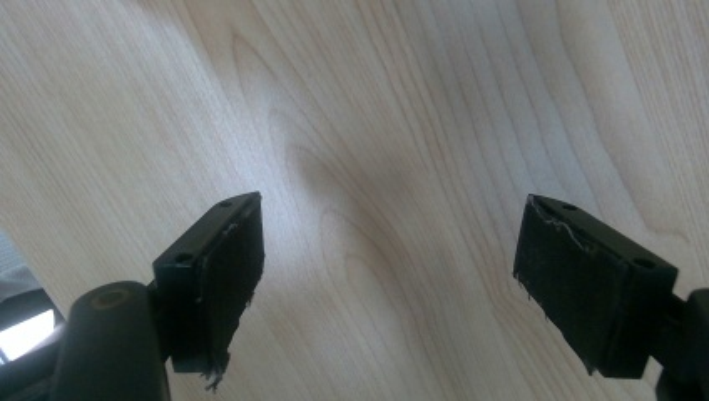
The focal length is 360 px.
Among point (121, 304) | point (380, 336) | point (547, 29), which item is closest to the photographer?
point (121, 304)

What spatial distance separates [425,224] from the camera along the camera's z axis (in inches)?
5.92

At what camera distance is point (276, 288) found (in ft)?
0.511

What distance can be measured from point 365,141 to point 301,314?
80 mm

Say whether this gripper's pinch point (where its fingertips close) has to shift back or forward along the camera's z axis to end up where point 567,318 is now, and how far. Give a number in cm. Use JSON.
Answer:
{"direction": "back", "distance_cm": 3.0}

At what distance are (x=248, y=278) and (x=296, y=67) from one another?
0.085 m

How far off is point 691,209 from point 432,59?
0.124 meters

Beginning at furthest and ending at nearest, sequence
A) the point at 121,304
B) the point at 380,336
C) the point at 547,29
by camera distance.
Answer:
the point at 380,336 > the point at 547,29 > the point at 121,304

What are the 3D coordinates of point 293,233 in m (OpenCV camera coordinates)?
(-0.025, 0.014, 0.151)

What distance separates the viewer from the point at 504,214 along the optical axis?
149 millimetres

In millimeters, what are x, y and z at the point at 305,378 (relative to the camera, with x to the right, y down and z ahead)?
(-22, 81, 164)

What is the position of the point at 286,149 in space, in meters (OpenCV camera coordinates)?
(-0.027, -0.020, 0.144)

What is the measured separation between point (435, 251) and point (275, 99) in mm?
89

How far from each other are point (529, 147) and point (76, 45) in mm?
179

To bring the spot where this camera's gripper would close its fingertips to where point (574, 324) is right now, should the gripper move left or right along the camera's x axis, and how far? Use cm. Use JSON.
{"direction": "right", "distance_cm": 4.0}

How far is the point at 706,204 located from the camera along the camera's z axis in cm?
14.9

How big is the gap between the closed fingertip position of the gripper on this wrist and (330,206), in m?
0.041

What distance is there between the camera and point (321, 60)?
0.138 m

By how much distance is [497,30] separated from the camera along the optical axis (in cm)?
13.6

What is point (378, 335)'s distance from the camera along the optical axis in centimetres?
16.0

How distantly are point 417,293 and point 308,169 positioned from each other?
7.0cm

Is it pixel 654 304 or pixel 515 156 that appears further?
pixel 515 156

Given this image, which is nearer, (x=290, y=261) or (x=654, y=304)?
(x=654, y=304)

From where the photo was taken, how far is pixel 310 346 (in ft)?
0.529

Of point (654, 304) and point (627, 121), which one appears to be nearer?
point (654, 304)

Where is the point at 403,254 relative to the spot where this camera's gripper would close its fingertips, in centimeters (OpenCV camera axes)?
(1.2, 1.6, 4.0)

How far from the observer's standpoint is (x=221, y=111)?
0.141 metres
